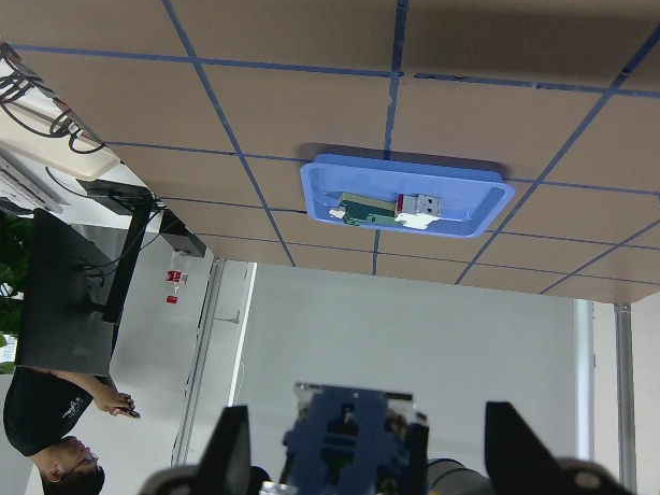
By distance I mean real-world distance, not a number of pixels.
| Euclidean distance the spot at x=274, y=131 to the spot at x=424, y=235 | 469 mm |
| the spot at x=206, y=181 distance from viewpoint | 945 mm |
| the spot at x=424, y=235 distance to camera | 1078 mm |
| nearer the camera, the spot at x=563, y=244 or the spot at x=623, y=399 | the spot at x=563, y=244 |
